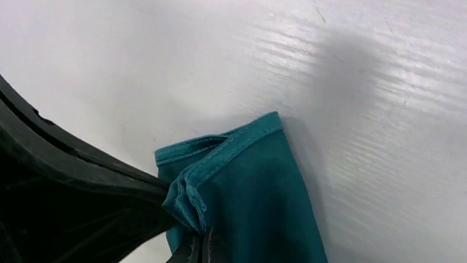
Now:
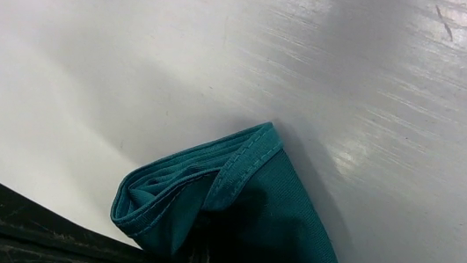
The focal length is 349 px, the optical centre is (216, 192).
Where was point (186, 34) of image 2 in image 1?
[175, 39]
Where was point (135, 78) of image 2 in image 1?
[137, 75]
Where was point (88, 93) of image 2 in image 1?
[98, 92]
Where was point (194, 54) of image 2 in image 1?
[180, 51]
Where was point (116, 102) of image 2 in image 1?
[121, 95]
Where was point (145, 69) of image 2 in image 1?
[144, 67]
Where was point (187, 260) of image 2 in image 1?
on the gripper
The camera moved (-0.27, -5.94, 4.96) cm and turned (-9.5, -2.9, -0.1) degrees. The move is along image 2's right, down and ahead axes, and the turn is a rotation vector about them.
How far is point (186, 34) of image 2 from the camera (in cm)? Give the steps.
Same point in image 1: (175, 39)
Lens distortion: small
Without the rotation = (175, 39) rotated by (9.5, 2.9, 0.1) degrees = (190, -35)
Disparity in y = -35 - 34 = -69 px
Pixels from centre = -35 - 192 = -227 px
Depth = (focal length * move down - pixels from centre * move ahead) / disparity = (349 * (-5.94) - (-227) * 4.96) / (-69) = (-2073.06 - (-1125.92)) / (-69) = -947.14 / (-69) = 13.7 cm
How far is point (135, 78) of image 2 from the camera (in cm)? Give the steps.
Same point in image 1: (137, 75)
Lens distortion: small
Without the rotation = (137, 75) rotated by (9.5, 2.9, 0.1) degrees = (151, 8)
Disparity in y = 8 - 78 = -70 px
Pixels from centre = 8 - 192 = -184 px
Depth = (focal length * move down - pixels from centre * move ahead) / disparity = (349 * (-5.94) - (-184) * 4.96) / (-70) = (-2073.06 - (-912.64)) / (-70) = -1160.42 / (-70) = 16.6 cm
